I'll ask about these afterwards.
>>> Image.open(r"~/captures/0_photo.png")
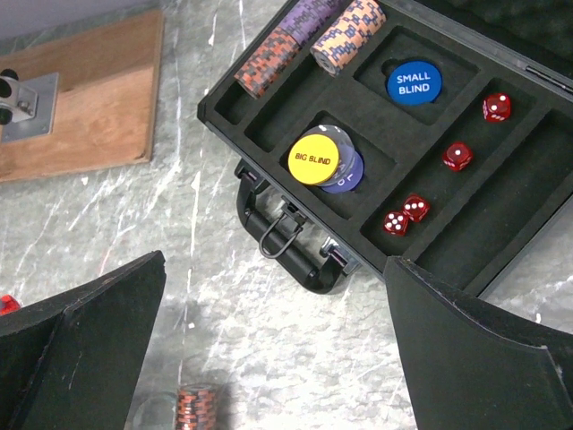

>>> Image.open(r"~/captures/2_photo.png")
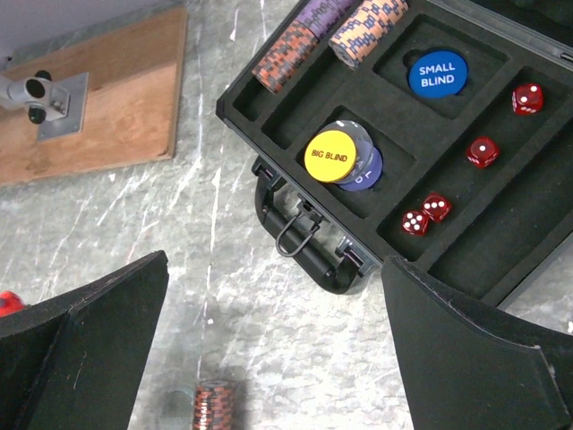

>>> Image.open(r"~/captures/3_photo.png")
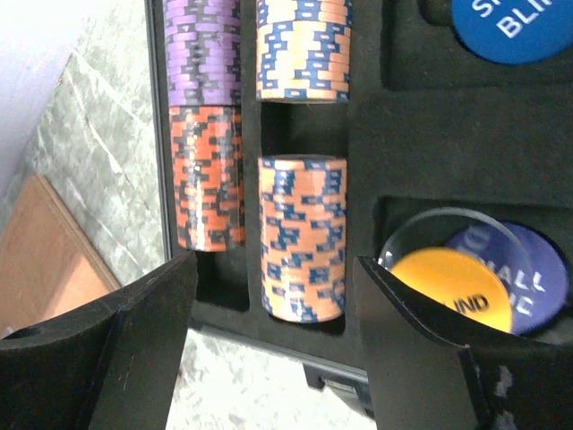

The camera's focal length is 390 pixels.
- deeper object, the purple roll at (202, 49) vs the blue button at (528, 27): the purple roll
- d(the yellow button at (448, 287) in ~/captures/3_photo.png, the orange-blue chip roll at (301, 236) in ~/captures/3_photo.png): 60 mm
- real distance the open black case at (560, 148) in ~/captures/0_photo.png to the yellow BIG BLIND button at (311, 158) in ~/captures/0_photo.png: 206 mm
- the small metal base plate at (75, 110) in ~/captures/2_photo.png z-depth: 583 mm
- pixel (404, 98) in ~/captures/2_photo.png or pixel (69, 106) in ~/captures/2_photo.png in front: pixel (404, 98) in ~/captures/2_photo.png
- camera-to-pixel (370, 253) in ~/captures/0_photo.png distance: 323 mm
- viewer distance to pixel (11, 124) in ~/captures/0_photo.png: 579 mm
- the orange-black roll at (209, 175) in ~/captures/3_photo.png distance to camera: 178 mm
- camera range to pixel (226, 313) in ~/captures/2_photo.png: 420 mm
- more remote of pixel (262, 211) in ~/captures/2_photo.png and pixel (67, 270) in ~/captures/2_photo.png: pixel (67, 270) in ~/captures/2_photo.png
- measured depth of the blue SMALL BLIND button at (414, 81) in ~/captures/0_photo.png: 362 mm
